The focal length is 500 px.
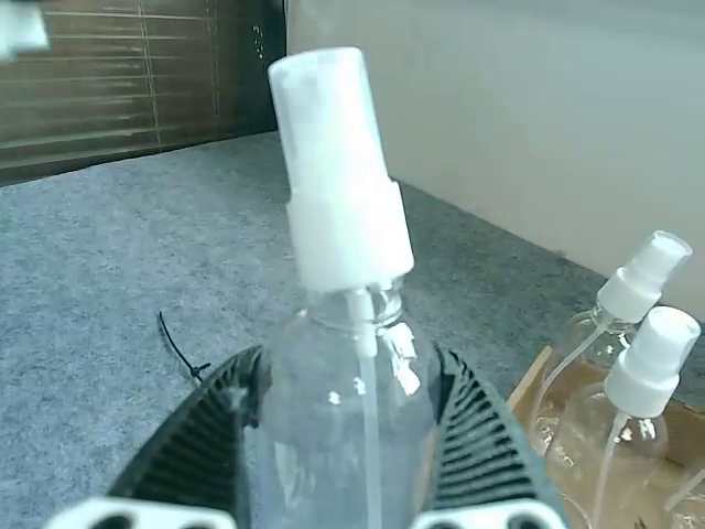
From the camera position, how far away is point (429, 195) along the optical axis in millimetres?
585

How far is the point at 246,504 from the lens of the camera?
8.6cm

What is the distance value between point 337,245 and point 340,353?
0.025 m

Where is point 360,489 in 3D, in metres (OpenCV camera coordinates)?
(-0.001, 0.050, 0.110)

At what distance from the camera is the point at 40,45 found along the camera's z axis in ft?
1.694

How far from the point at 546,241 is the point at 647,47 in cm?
18.9

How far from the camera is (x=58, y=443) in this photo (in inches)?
11.02

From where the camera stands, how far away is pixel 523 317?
40.5 cm

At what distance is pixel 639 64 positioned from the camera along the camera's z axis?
0.394 m

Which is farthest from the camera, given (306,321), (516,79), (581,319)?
(516,79)

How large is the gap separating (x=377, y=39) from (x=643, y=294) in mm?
457

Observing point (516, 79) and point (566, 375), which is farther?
point (516, 79)

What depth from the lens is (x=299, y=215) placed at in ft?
0.313

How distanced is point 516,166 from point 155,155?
1.424 ft

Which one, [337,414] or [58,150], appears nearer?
[337,414]

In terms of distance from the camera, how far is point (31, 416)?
0.294 meters

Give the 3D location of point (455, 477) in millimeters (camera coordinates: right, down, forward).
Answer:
(15, 36, 85)

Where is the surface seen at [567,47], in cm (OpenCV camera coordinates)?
(17.4, -18.7, 42.9)

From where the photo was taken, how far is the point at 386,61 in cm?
57.7

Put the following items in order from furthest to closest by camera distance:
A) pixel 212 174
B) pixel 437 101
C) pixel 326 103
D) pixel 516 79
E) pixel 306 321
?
pixel 212 174
pixel 437 101
pixel 516 79
pixel 306 321
pixel 326 103

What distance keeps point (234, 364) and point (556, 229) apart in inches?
17.29

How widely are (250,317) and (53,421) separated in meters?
0.140

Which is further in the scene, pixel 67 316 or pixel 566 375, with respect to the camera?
pixel 67 316
